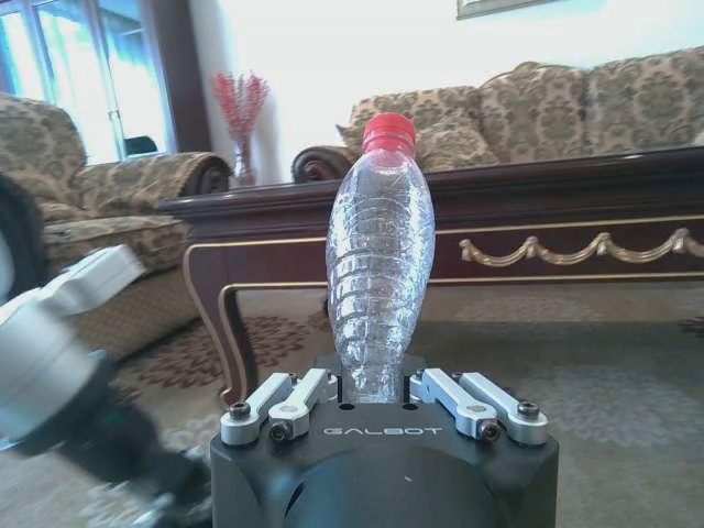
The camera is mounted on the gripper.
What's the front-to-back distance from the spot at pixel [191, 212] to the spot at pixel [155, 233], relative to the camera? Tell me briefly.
The spot at pixel [155, 233] sits 45.5 cm further back.
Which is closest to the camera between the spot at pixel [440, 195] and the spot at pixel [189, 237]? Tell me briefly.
Should be the spot at pixel [440, 195].
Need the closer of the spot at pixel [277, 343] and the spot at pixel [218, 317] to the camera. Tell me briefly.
Closer: the spot at pixel [218, 317]
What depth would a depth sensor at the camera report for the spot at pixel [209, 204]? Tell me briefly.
86.8 cm, roughly.
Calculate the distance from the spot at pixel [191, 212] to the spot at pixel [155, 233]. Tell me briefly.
I'd say 53.3 cm.
